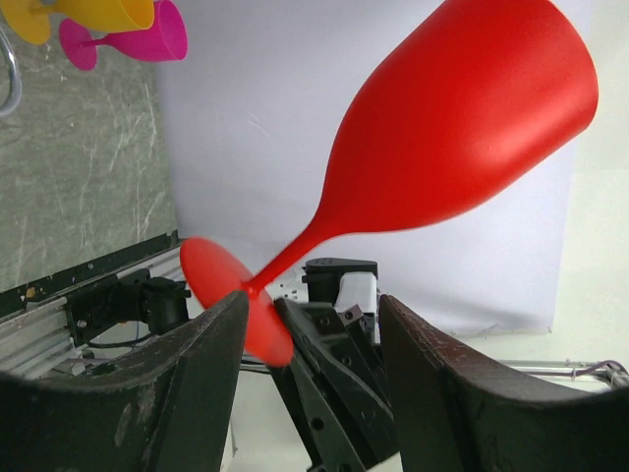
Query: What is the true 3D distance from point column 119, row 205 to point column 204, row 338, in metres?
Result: That's roughly 0.67 m.
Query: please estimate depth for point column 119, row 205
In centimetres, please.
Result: Close to 68 cm.
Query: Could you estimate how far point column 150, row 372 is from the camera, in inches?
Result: Around 3 in.
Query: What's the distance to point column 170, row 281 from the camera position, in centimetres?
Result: It's roughly 62 cm from the lens.
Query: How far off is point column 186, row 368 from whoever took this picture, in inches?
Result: Roughly 3 in from the viewpoint.
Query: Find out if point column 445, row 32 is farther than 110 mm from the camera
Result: yes
